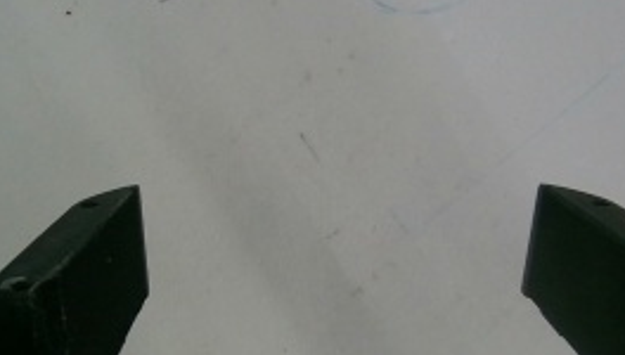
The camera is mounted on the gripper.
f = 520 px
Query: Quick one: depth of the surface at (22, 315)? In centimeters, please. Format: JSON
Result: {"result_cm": 6.3}
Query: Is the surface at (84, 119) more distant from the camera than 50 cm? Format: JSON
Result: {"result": false}
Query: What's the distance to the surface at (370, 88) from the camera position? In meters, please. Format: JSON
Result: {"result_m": 0.235}
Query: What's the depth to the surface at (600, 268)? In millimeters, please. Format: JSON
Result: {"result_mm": 84}
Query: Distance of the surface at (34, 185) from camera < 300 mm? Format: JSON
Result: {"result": true}
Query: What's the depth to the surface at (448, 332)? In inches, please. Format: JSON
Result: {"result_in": 9.2}
